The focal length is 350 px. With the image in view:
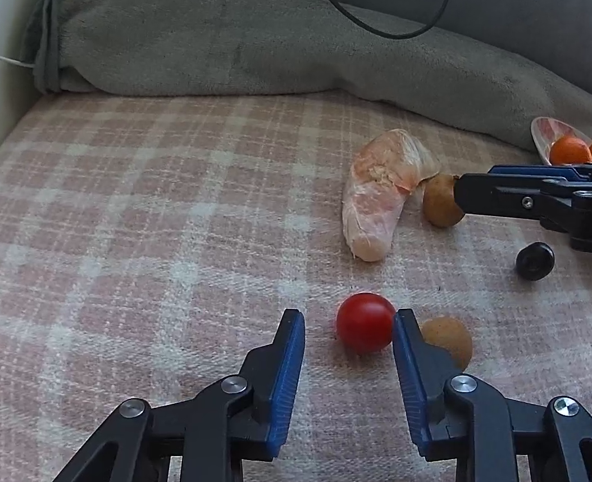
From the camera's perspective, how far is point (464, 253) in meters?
0.178

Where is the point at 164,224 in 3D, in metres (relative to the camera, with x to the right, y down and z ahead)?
(-0.064, -0.008, 0.159)

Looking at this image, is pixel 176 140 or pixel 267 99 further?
pixel 267 99

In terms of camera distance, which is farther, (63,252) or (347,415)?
(63,252)

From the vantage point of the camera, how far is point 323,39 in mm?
214

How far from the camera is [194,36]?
0.693ft

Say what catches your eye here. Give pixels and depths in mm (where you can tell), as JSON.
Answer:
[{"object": "small brown fruit", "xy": [449, 338]}, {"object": "red cherry tomato", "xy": [365, 321], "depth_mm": 124}]

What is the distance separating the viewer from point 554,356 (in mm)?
144

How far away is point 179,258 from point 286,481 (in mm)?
101

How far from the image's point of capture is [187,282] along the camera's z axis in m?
0.143

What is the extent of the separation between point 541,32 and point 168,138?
33.2 centimetres

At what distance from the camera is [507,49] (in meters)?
0.242

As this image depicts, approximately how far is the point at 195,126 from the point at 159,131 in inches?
0.93

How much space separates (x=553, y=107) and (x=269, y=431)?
1.185 ft

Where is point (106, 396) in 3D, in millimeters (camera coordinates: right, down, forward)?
(-73, 57, 106)

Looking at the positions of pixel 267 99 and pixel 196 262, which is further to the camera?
pixel 267 99

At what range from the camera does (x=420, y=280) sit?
6.44 inches

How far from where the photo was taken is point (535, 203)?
11.4cm
